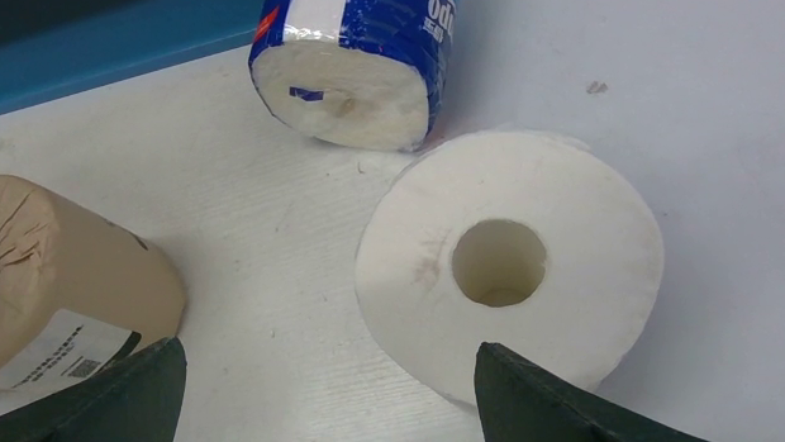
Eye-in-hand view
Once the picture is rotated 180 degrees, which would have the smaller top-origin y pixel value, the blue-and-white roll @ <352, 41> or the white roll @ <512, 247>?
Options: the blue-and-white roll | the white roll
the white roll
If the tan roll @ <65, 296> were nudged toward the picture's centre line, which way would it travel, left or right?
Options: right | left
right
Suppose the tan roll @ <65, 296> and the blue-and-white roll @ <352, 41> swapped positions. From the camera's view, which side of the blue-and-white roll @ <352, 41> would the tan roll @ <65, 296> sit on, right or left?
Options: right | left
right
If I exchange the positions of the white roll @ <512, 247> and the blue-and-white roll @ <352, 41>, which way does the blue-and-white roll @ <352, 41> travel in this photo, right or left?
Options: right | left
right
